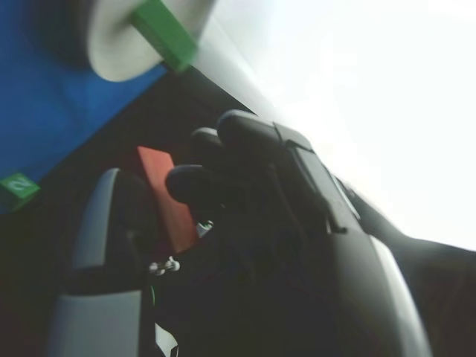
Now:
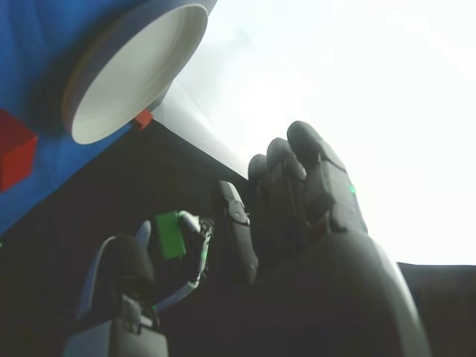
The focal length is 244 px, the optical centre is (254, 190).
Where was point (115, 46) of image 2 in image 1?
out of view
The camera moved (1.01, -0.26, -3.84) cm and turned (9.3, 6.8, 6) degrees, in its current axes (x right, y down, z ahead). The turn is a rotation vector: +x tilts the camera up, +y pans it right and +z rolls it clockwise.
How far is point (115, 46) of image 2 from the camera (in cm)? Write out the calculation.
In image 1: out of view, so can't triangulate
Depth by eye ≈ 18.3 cm
